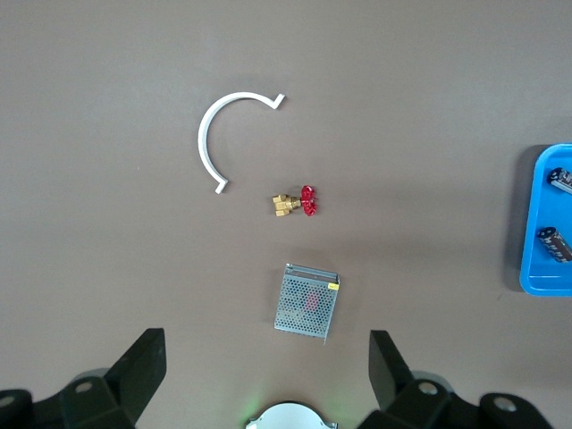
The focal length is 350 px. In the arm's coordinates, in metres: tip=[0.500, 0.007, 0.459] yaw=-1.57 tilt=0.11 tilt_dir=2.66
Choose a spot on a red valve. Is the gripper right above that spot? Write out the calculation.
Red valve: pixel (308, 198)
Where the gripper would land: (296, 206)
Error right in the image ≈ 0.022 m
Error up in the image ≈ 0.016 m
Image right, in the arm's axes = (cos(yaw), sin(yaw)) = (cos(-1.57), sin(-1.57)) = (0.001, -1.000)
Image up, in the arm's axes = (-sin(yaw), cos(yaw)) = (1.000, 0.001)
Move = error right * image right + error up * image up = 0.022 * (0.001, -1.000) + 0.016 * (1.000, 0.001) = (0.016, -0.022) m
New position = tip + move = (0.500, 0.007) + (0.016, -0.022) = (0.516, -0.015) m
Distance to move = sqrt(0.016^2 + (-0.022)^2) = 0.027 m
Lined up (within 0.02 m)? 0.027 >= 0.02, so no
